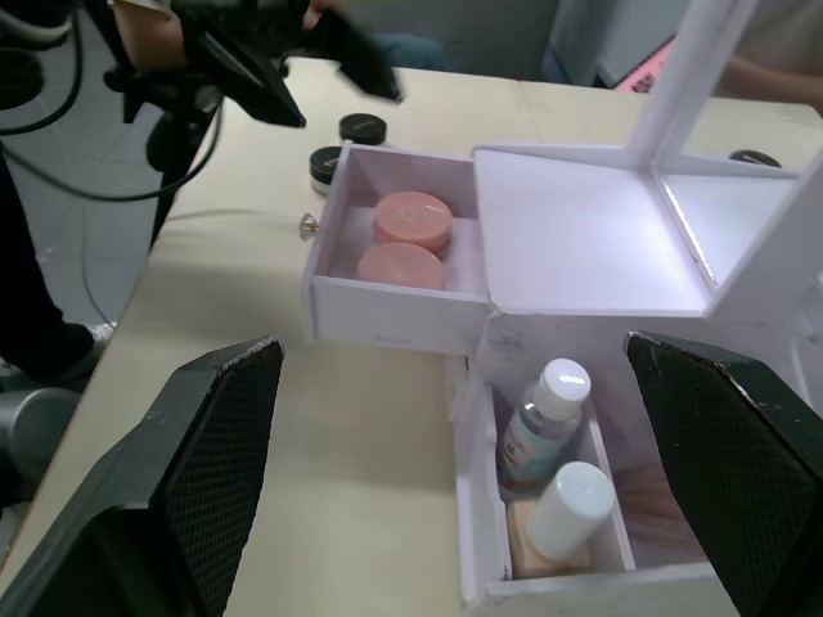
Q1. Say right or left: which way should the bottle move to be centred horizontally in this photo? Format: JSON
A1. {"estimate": "left"}

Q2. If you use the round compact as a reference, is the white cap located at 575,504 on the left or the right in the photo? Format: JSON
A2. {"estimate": "right"}

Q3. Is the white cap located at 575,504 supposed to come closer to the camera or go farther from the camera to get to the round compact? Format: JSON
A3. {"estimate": "farther"}

